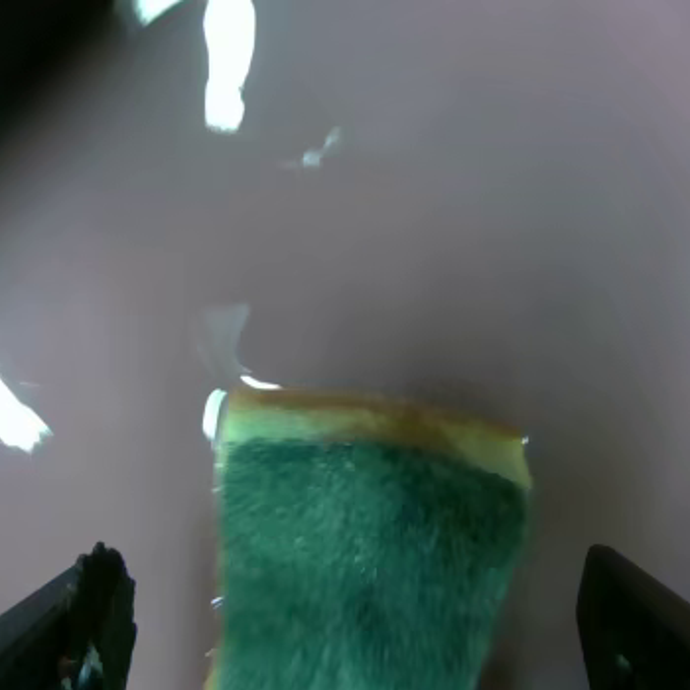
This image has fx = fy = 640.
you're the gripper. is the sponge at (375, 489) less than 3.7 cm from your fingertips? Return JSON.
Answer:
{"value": true}
